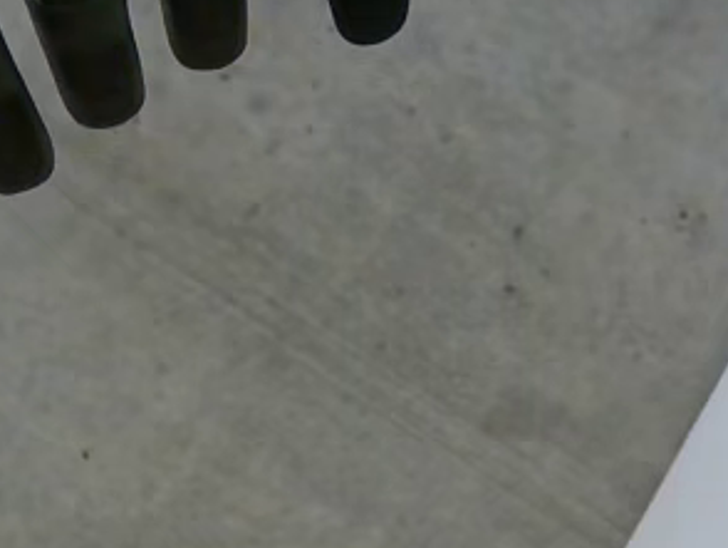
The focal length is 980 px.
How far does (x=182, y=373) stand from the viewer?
0.602m

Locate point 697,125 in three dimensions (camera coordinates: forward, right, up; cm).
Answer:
(68.8, 23.2, 10.2)

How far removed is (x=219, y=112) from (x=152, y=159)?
5.3cm

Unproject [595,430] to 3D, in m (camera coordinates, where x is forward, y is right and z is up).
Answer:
(0.625, 0.152, -0.102)

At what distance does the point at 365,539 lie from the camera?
1.935ft

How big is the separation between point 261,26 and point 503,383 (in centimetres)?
28.2

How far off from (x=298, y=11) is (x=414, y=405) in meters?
0.272

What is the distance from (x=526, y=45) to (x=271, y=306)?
0.252 meters

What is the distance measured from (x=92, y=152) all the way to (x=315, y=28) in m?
0.167

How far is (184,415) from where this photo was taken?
1.955ft

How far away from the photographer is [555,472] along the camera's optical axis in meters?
0.615

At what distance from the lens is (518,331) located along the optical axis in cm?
63.6

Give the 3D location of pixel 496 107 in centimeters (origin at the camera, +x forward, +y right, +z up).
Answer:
(67.2, 8.9, 11.0)

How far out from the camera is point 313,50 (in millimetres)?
666

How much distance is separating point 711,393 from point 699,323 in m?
0.048

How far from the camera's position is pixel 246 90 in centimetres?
65.3

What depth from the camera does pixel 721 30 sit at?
70.9 cm

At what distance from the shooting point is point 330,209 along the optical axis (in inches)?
25.21
